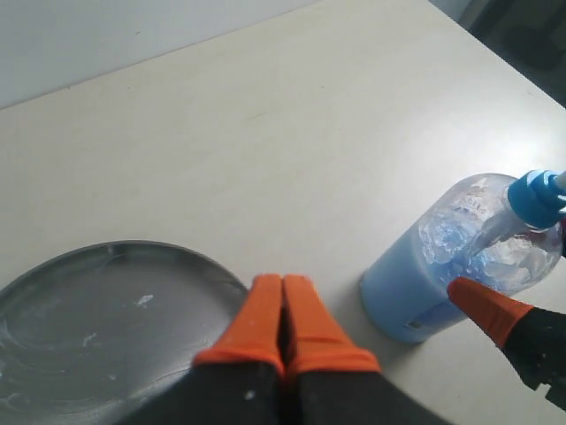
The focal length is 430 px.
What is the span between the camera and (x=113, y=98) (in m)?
0.498

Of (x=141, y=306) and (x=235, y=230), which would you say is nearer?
(x=141, y=306)

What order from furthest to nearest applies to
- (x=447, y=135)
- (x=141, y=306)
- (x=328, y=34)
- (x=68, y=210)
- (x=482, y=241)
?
(x=328, y=34)
(x=447, y=135)
(x=68, y=210)
(x=141, y=306)
(x=482, y=241)

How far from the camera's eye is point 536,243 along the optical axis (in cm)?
29.1

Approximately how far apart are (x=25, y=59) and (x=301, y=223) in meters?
0.319

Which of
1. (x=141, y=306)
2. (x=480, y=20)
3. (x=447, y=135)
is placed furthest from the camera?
(x=480, y=20)

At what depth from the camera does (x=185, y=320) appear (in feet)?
1.251

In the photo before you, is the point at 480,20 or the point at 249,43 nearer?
the point at 249,43

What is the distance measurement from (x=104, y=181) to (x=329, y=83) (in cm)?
32.7

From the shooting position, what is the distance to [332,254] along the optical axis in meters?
0.457

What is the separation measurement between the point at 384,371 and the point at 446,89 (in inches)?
17.33

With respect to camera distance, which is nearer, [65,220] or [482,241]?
[482,241]

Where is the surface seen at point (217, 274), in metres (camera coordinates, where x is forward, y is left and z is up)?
(0.402, 0.059, -0.076)

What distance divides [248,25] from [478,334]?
0.492 metres

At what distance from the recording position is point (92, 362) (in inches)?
13.61

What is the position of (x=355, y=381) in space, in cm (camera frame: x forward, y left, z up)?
(7.1, -1.2, -3.0)

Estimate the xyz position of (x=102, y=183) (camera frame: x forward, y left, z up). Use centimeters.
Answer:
(43.6, 17.8, 0.9)

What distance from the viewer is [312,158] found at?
1.717ft

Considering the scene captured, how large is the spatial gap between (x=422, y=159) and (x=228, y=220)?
0.902ft

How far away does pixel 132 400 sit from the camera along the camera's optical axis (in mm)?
339

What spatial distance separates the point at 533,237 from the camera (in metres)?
0.290

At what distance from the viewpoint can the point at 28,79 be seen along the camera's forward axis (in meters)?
0.450

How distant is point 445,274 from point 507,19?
189.8cm
